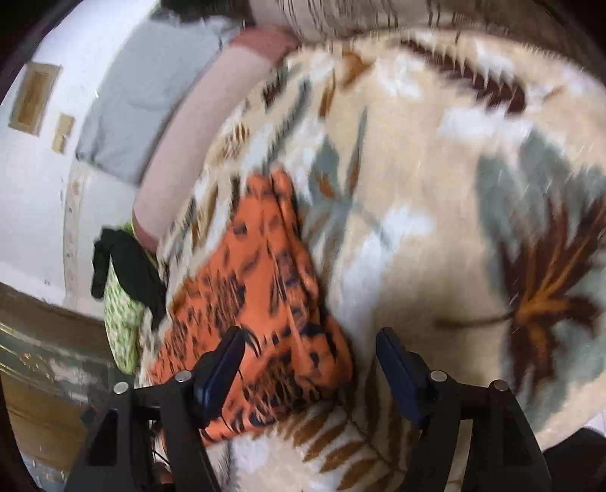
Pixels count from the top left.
camera-nearest of the spot at pixel (x=302, y=155) and the spot at pixel (x=479, y=355) - the spot at pixel (x=479, y=355)
Euclidean distance the spot at pixel (x=277, y=235) to the spot at pixel (x=266, y=270) - 30 mm
the spot at pixel (x=266, y=270) distance from viewpoint - 187 mm
the spot at pixel (x=363, y=263) z-depth - 146 mm
farther from viewpoint the spot at pixel (x=277, y=235) vs the spot at pixel (x=421, y=363) - the spot at pixel (x=277, y=235)
the spot at pixel (x=149, y=203) depth estimate - 603 mm
the spot at pixel (x=302, y=155) to the spot at pixel (x=479, y=355) straight line - 250 mm
